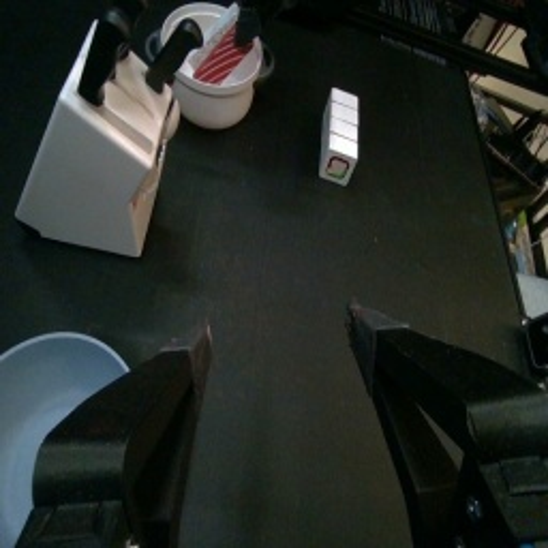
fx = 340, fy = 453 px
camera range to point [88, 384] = 31.8 cm
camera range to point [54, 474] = 6.9 cm
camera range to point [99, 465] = 6.9 cm
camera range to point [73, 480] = 6.9 cm
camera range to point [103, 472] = 6.9 cm
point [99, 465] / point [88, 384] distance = 29.0 cm
